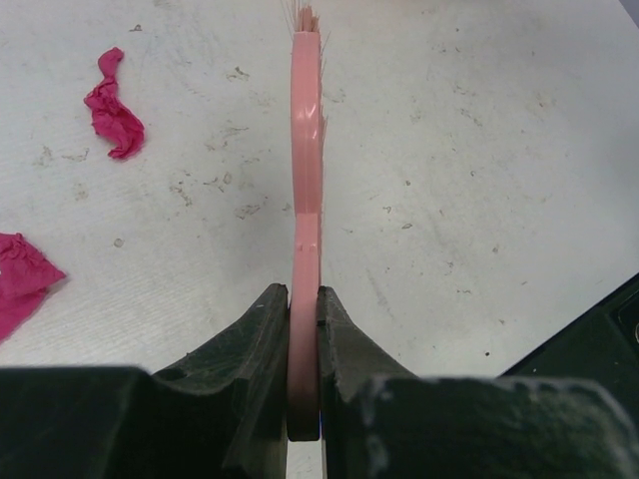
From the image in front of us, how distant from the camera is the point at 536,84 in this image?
1.681 feet

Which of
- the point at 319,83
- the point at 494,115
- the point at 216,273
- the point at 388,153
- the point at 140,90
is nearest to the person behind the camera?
the point at 319,83

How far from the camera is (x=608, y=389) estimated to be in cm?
40.9

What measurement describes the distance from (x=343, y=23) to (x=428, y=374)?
357 millimetres

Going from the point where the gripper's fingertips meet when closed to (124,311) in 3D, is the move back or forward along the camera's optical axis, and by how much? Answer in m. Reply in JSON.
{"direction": "forward", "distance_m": 0.161}

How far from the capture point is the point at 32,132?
32.8cm

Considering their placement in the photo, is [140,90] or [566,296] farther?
[566,296]

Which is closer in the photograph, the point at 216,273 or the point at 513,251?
the point at 216,273

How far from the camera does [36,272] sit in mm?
291

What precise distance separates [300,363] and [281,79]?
13.69 inches

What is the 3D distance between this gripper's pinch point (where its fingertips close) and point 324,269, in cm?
21.5

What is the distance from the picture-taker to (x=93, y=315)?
0.303 m

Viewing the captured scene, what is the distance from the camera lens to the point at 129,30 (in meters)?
0.377

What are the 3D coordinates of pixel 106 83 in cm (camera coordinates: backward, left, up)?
(-34.9, 17.3, 12.7)

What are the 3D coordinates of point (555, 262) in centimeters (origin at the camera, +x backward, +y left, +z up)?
(-44.0, -24.2, -2.4)

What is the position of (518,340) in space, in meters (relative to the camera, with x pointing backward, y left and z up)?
(-0.399, -0.185, -0.094)

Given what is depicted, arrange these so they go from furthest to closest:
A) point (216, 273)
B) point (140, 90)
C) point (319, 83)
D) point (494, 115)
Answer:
point (494, 115) > point (140, 90) > point (216, 273) > point (319, 83)

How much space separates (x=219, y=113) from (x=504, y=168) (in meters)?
0.297

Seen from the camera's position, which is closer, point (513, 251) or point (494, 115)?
point (513, 251)

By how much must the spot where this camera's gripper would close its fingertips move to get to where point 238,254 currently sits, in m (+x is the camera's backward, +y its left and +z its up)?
(-0.198, 0.060, 0.006)

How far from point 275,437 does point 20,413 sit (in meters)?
0.076

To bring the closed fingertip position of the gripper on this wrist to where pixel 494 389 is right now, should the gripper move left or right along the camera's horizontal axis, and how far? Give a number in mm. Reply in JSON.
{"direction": "right", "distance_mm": 19}

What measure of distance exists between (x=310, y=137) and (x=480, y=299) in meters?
0.314

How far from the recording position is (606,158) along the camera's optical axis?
1.673ft

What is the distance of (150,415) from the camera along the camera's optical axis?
0.040m

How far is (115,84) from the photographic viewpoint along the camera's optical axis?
1.163 feet

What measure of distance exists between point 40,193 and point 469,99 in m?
0.420
